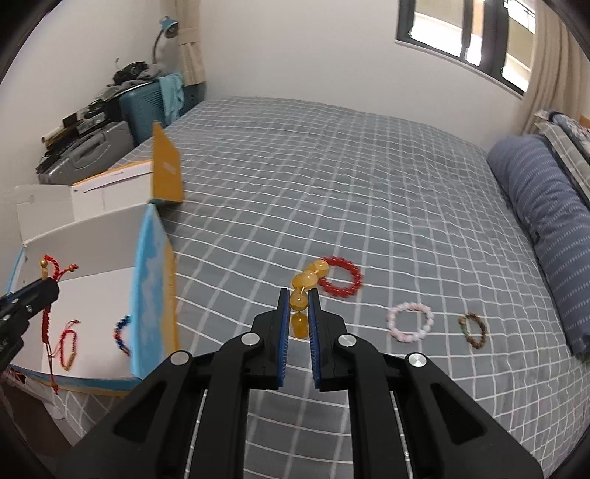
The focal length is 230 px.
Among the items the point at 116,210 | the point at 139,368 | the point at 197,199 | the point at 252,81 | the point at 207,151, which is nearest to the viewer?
the point at 139,368

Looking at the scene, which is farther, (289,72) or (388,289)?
(289,72)

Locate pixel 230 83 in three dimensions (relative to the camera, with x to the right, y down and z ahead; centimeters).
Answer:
(-37.7, -83.0, 95.6)

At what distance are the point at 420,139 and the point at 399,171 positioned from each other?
0.969 ft

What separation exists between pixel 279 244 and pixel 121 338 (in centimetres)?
30.6

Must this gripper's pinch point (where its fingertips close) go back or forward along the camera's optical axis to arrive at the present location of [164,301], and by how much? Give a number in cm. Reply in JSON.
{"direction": "forward", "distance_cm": 11.4}

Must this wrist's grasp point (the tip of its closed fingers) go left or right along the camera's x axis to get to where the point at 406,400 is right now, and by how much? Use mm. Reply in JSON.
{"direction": "right", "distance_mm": 31}

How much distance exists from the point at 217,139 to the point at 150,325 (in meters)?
0.734

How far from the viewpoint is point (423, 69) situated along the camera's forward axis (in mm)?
680

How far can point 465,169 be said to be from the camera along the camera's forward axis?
0.679 m

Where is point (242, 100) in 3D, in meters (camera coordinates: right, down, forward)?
(-0.288, -0.689, 0.942)

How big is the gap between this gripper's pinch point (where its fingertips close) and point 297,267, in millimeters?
226

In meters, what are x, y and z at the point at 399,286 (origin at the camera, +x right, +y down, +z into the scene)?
(0.159, 0.074, 0.337)

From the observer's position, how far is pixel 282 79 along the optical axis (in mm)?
896

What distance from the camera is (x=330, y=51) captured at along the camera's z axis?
0.750 m

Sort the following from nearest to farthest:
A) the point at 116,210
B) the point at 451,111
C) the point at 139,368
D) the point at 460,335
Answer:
1. the point at 139,368
2. the point at 116,210
3. the point at 460,335
4. the point at 451,111

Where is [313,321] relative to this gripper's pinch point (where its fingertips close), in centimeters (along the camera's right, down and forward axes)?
(0.4, -0.3, -3.9)

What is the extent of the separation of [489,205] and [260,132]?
85.9 centimetres

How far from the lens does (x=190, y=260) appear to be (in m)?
0.341

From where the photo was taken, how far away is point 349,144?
2.381 ft

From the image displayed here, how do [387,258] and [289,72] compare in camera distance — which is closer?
[387,258]

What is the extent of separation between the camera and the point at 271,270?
0.346 meters

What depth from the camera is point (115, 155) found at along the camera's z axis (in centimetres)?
65.4

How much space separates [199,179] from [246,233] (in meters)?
0.258

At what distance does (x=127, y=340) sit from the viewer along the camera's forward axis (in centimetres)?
23.0

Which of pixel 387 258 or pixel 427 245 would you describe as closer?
pixel 387 258

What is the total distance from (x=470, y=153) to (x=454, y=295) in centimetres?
79.9
